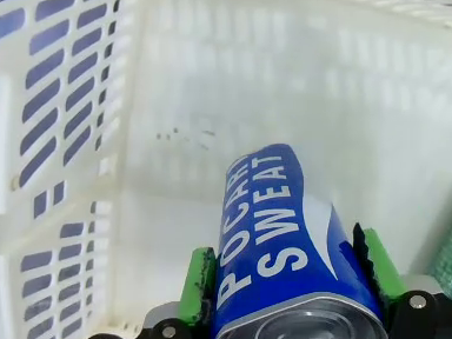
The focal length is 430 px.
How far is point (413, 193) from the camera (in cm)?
25.9
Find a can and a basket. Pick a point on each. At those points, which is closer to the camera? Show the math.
Can: pixel (298, 328), depth ≈ 10.3 cm
Basket: pixel (104, 31), depth ≈ 19.5 cm
Comparison: 10.3 < 19.5
Closer: can
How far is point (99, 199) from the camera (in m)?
0.234
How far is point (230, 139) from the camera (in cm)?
25.3
